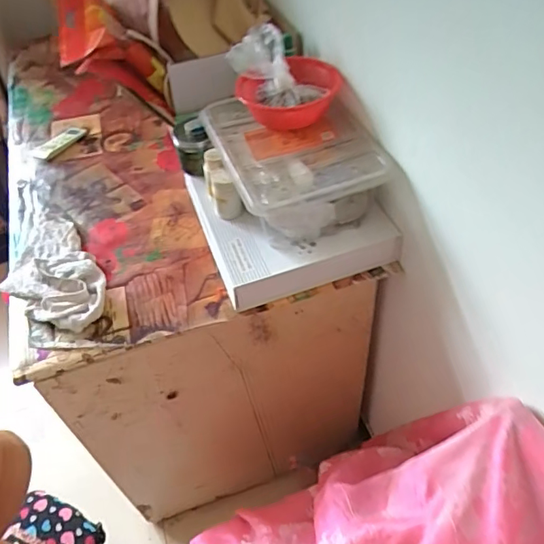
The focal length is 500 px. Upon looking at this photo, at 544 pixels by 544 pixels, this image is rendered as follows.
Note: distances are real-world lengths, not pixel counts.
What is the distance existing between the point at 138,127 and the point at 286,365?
70.5 cm

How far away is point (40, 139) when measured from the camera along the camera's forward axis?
1.172 m

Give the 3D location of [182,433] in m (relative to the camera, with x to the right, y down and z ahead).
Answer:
(-0.185, 0.333, 1.035)

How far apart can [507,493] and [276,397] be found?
0.566 m

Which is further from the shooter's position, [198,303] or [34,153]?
[34,153]

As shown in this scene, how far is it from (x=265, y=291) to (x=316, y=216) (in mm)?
141

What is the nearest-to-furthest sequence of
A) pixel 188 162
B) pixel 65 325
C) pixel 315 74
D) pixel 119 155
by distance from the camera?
pixel 65 325 → pixel 315 74 → pixel 188 162 → pixel 119 155

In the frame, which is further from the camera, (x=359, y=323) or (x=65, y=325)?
(x=359, y=323)

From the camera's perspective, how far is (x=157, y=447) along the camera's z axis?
3.417 feet

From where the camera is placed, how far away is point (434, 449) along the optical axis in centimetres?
65.0

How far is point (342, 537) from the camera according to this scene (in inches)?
25.13

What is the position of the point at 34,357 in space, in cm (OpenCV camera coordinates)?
(-35.8, 13.0, 76.1)

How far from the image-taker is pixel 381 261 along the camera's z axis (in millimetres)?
829

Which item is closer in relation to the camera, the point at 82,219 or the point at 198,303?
the point at 198,303

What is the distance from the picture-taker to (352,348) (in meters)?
1.051

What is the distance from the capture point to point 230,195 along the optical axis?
807mm

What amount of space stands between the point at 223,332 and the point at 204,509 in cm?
74.0

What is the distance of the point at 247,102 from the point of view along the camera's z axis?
2.800 feet

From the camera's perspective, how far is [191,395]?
960 millimetres

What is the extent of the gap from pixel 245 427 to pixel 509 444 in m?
0.647

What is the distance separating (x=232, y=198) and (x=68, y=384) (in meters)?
0.396

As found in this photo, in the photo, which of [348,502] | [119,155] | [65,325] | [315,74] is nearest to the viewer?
[348,502]

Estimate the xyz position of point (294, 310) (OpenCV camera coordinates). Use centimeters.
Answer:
(3.8, 6.5, 85.8)
